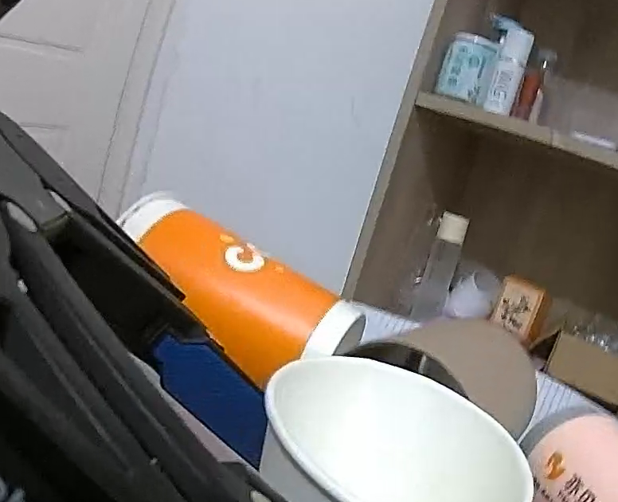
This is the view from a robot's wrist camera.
Q1. Let me know whether point (307, 433) is farther from the camera than 7 in.
1: No
2: Yes
A1. 1

Q2. Let me know whether point (228, 147) is farther from the camera than 100 in.
1: No
2: Yes
A2. 1

Q3. Let me know whether point (220, 235) is farther from the camera than 20 in.
1: No
2: Yes
A3. 1

Q4. Let me know whether point (484, 377) is farther from the camera than 4.3 in.
1: Yes
2: No
A4. 1

Q5. Let me know whether point (17, 301) is farther from the camera than 1.5 in.
1: No
2: Yes
A5. 2

Q6. Let me know whether point (326, 300) is farther from the camera than 20 in.
1: Yes
2: No
A6. 2

